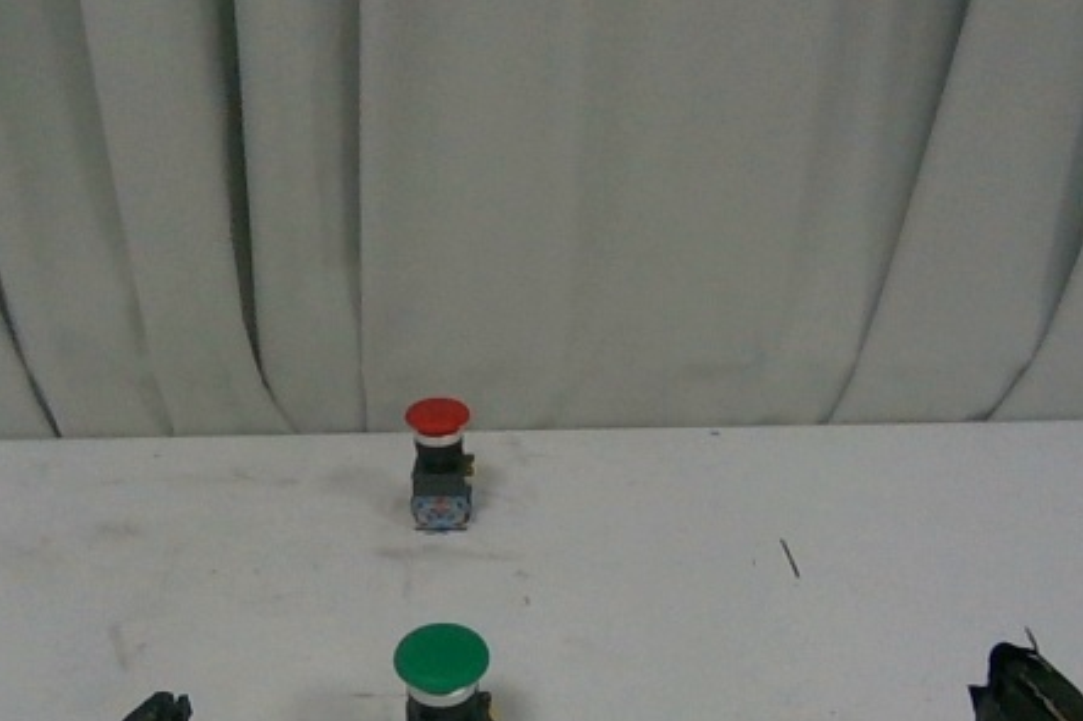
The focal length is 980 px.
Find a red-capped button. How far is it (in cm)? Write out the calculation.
Pixel: (436, 416)
Edges: (404, 416), (468, 416)
Size in the image = 468 - 404 = 64 px
Physical size ~ 3.7 cm
Depth = focal length * physical size / size in the image = 980 * 3.7 / 64 = 56.7 cm
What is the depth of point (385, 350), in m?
0.663
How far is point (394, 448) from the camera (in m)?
0.692
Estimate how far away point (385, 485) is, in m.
0.650
